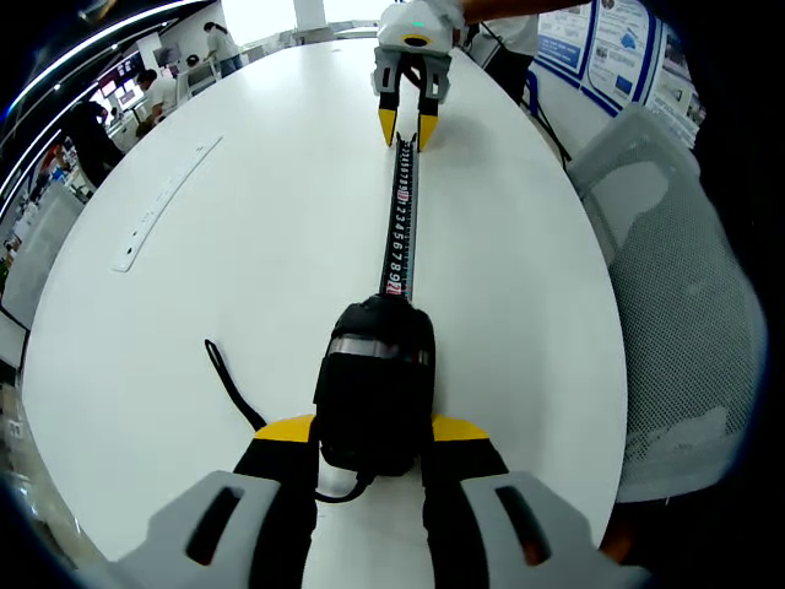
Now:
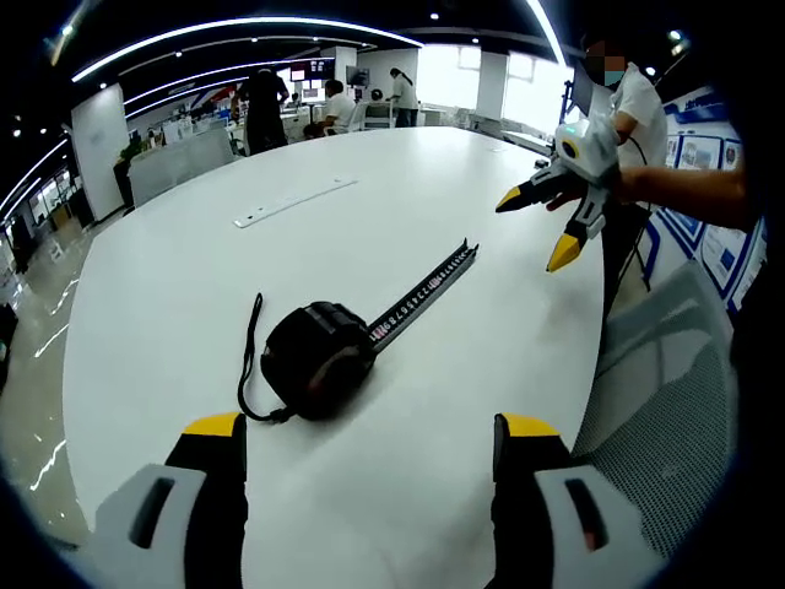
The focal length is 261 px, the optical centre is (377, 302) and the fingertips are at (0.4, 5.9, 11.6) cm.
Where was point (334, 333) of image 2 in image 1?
[399, 351]
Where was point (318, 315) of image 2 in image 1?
[368, 346]
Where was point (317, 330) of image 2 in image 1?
[384, 363]
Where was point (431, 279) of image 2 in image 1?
[396, 192]
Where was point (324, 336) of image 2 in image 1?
[397, 364]
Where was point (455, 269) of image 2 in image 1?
[411, 169]
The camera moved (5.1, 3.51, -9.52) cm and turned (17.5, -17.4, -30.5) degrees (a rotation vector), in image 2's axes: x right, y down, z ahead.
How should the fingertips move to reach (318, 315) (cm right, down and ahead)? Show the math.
Match in image 1: (368, 346)
Lens distortion: small
With the camera's turn undone = (368, 346) rotated by (-17.5, 17.4, 30.5) degrees = (402, 444)
Disparity in y = 444 − 315 = 129 px
Pixels from centre = 444 − 302 = 142 px
Depth = (focal length × move down − pixels from centre × move ahead) / disparity = (261 × 3.51 − 142 × (-9.52)) / 129 = (916.11 − (-1351.84)) / 129 = 2267.95 / 129 = 17.6 cm
Right of the camera = (x − centre x) × depth / focal length = (318 − 377) × 17.6 / 261 = -4.0 cm
Down from the camera = (y − centre y) × depth / focal length = (315 − 302) × 17.6 / 261 = 0.9 cm
From the fingertips = (right, down, depth) − fingertips = (-4.0, 0.9, 17.6) − (0.4, 5.9, 11.6) = (-4.4, -5.0, 6.0) cm
Would the fingertips close on that exact spot? no
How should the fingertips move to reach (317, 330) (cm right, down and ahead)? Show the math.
Match in image 1: (384, 363)
Lens distortion: small
With the camera's turn undone = (384, 363) rotated by (-17.5, 17.4, 30.5) degrees = (407, 474)
Disparity in y = 474 − 330 = 144 px
Pixels from centre = 474 − 302 = 172 px
Depth = (focal length × move down − pixels from centre × move ahead) / disparity = (261 × 3.51 − 172 × (-9.52)) / 144 = (916.11 − (-1637.44)) / 144 = 2553.55 / 144 = 17.7 cm
Right of the camera = (x − centre x) × depth / focal length = (317 − 377) × 17.7 / 261 = -4.1 cm
Down from the camera = (y − centre y) × depth / focal length = (330 − 302) × 17.7 / 261 = 1.9 cm
From the fingertips = (right, down, depth) − fingertips = (-4.1, 1.9, 17.7) − (0.4, 5.9, 11.6) = (-4.5, -4.0, 6.1) cm
Would the fingertips close on that exact spot? no
